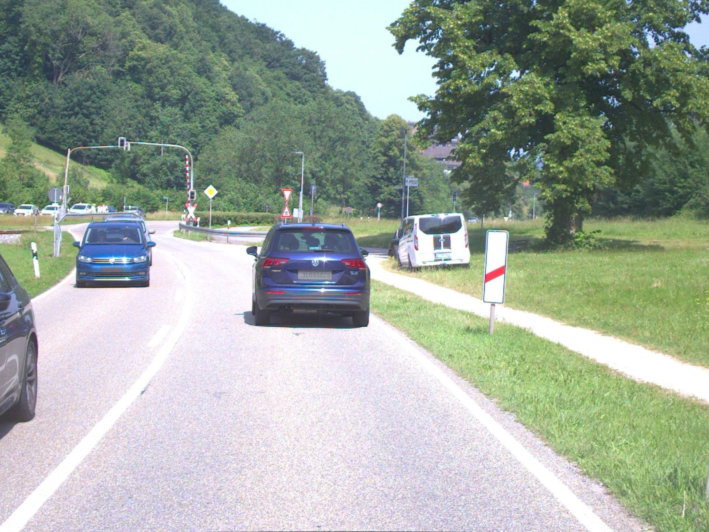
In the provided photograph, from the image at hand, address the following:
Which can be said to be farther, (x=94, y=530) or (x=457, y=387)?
(x=457, y=387)

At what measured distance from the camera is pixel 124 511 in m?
8.41

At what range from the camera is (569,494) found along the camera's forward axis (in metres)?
9.04

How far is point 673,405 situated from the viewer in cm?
1364

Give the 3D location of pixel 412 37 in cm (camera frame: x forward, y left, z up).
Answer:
(6616, -252, 986)

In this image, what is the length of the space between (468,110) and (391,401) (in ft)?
165

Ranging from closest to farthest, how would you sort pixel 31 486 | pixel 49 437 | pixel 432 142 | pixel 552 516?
1. pixel 552 516
2. pixel 31 486
3. pixel 49 437
4. pixel 432 142

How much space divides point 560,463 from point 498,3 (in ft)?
171

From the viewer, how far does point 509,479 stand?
31.3 ft

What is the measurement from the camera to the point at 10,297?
35.1 feet

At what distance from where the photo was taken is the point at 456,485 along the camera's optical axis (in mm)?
9330

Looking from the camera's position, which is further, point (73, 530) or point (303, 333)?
point (303, 333)

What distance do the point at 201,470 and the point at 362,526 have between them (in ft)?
7.06

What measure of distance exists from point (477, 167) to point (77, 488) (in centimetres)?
5289

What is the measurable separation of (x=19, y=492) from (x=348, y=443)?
290cm

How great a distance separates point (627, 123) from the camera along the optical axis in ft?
220

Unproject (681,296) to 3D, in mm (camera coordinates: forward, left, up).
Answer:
(30447, -6537, -605)

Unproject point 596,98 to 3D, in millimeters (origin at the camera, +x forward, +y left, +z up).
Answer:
(58787, -9339, 6412)

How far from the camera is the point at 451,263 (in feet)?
162

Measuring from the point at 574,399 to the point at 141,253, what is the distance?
25.7 metres

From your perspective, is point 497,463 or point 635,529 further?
point 497,463

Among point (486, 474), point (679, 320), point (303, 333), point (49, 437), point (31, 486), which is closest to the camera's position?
point (31, 486)

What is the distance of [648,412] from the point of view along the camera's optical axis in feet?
43.8
